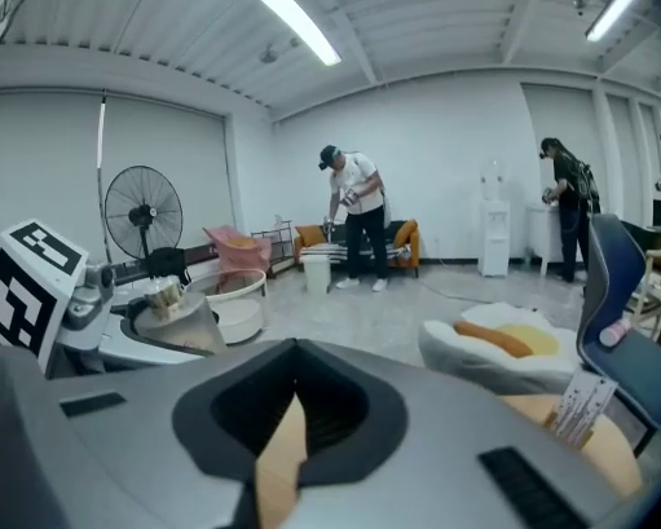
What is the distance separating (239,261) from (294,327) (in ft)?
3.401

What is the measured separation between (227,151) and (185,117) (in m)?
0.800

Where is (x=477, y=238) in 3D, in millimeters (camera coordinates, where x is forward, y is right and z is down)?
(2468, 2086, -314)

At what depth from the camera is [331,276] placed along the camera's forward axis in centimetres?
270.6

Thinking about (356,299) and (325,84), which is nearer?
(356,299)

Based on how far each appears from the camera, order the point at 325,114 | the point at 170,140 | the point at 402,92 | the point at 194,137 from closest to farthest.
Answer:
the point at 170,140 → the point at 194,137 → the point at 402,92 → the point at 325,114

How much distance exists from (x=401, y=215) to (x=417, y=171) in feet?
2.203

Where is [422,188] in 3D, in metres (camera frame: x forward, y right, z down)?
(2.578, 1.333, -1.051)

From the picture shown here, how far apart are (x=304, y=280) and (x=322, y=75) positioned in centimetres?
300.1

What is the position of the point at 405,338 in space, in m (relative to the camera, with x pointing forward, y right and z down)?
(1.326, 0.527, 0.515)

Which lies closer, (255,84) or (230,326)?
(230,326)

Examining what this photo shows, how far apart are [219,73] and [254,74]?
0.479 meters

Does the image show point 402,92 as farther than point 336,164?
Yes

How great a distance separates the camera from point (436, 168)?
2.422m

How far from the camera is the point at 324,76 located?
2.125 m

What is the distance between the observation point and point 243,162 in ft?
8.253

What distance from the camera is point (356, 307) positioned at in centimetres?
182.4

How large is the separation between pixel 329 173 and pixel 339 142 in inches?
20.93

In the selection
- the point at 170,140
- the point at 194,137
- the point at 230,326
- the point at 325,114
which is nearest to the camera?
the point at 230,326

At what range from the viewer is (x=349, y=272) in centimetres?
235.1

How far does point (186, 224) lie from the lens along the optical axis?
203.6 cm

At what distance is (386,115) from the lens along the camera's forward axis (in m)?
2.409

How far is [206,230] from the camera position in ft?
6.452
